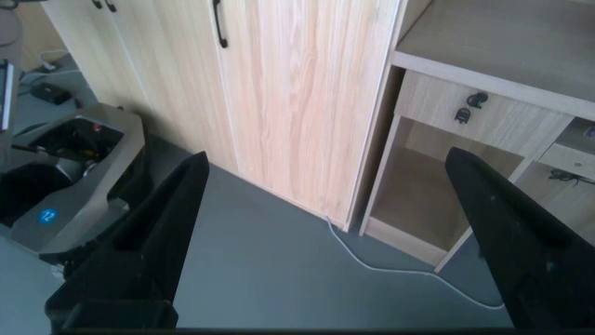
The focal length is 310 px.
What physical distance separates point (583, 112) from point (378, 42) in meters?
0.355

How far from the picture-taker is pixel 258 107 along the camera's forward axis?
841mm

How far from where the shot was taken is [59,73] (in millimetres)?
1546

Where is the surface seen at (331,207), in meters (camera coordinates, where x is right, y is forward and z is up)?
(0.115, 0.982, -0.110)

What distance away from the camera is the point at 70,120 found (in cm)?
105.6

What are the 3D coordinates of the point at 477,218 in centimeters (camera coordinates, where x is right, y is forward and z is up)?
(6.4, 10.7, -1.6)

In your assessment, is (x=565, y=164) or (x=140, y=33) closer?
(x=565, y=164)

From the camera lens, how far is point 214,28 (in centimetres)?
73.5

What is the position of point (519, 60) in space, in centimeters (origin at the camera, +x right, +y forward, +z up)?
(41.4, 55.6, 21.0)

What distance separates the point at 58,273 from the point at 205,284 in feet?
1.473

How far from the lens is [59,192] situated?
2.978 ft

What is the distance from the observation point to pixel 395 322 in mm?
895

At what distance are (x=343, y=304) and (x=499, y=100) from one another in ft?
2.278

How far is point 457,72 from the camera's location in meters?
0.541

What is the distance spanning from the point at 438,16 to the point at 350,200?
20.47 inches

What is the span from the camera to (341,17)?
577mm

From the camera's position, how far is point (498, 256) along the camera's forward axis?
9.5 centimetres

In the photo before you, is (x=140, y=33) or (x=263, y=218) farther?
(x=263, y=218)

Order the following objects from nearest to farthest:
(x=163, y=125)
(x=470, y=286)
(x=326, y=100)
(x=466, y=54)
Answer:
(x=466, y=54), (x=326, y=100), (x=470, y=286), (x=163, y=125)

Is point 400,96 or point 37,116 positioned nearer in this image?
point 400,96

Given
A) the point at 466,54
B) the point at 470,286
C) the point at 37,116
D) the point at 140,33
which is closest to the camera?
the point at 466,54

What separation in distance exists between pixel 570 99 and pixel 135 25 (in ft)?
3.383

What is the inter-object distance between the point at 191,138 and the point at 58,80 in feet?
3.135
